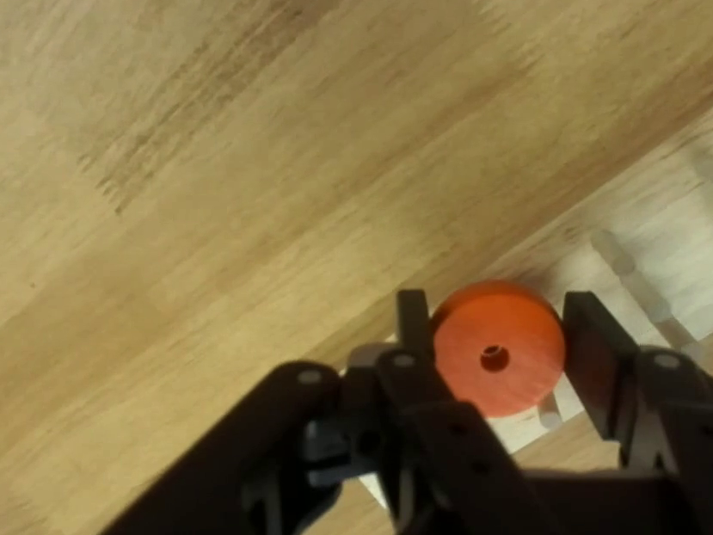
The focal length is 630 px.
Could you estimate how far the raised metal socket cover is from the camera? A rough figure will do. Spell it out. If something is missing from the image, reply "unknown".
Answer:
unknown
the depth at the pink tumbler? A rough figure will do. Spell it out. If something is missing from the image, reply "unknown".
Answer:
unknown
